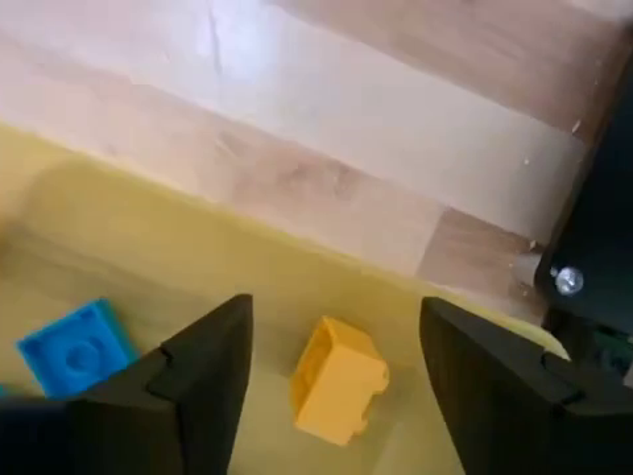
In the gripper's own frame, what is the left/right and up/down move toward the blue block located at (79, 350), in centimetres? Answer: left by 8.8, down by 3.5
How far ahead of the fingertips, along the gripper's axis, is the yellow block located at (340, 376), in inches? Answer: 0.8
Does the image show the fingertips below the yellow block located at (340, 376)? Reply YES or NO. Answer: NO.
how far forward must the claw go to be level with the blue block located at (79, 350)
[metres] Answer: 0.033
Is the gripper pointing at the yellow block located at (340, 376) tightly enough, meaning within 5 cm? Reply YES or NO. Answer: YES.
